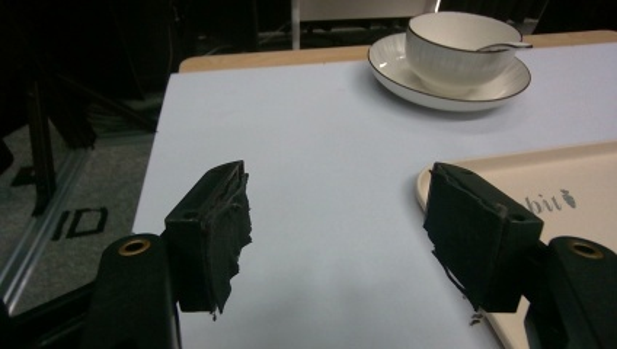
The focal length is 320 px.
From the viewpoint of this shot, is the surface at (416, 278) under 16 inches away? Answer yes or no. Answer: yes
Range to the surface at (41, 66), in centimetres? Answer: 102.9
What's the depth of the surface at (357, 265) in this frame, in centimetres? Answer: 21.0
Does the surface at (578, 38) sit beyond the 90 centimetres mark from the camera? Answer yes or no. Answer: no
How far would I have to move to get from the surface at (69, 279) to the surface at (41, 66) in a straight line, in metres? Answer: 0.700
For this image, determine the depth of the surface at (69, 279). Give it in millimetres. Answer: 880
